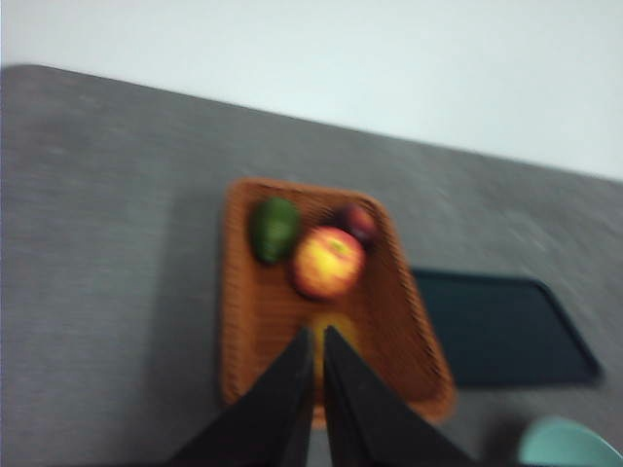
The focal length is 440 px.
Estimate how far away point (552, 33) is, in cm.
75.2
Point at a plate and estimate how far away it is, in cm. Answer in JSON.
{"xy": [501, 328], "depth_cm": 54.2}
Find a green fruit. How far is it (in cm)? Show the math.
Pixel: (273, 229)
Edges: (274, 197), (274, 263)
Size in the image = 263 - 197 = 66 px
True size ≈ 7.4 cm
Distance = focal length · true size / size in the image = 440 · 7.4 / 66 = 49.3 cm
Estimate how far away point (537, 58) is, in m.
0.781
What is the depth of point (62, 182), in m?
0.506
